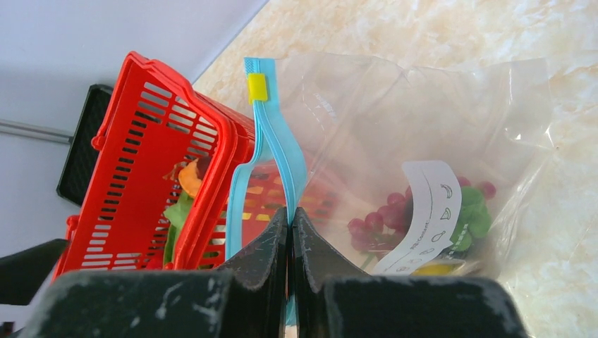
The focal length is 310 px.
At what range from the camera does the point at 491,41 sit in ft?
1.132

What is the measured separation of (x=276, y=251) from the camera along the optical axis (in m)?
0.092

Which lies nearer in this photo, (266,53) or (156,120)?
(156,120)

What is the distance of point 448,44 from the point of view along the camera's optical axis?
14.84 inches

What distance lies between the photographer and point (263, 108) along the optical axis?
14.3 cm

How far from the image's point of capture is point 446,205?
0.662ft

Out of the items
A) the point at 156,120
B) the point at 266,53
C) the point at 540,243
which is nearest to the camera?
the point at 540,243

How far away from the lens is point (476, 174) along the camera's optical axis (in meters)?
0.318

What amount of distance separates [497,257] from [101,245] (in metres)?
0.586

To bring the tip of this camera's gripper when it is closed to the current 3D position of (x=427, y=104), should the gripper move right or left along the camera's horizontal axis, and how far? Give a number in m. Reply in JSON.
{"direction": "right", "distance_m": 0.156}

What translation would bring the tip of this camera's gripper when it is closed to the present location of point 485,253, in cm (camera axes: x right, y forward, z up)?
(19.3, 15.7, -6.3)

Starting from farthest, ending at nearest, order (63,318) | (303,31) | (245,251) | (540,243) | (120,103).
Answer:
(303,31) → (120,103) → (540,243) → (245,251) → (63,318)

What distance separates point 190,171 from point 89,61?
0.456 m

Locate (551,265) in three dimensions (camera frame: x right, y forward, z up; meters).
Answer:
(0.236, 0.282, -0.089)

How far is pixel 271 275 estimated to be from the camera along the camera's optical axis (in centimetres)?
7.4

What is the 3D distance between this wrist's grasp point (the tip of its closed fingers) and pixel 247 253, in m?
0.061

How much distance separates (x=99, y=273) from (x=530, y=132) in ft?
1.228

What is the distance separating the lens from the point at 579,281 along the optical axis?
268 mm

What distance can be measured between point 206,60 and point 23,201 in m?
0.584

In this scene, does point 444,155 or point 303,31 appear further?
point 303,31

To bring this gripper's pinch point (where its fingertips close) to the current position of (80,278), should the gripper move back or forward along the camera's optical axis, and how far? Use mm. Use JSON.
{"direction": "back", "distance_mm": 116}

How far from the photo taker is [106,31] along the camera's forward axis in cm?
64.6

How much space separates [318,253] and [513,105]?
1.060ft

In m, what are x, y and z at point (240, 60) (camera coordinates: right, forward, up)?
(-0.129, 0.671, 0.243)

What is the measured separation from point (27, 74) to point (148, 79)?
0.473 m

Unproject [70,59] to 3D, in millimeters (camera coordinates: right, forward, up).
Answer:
(-521, 685, 254)

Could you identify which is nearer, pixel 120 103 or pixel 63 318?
pixel 63 318
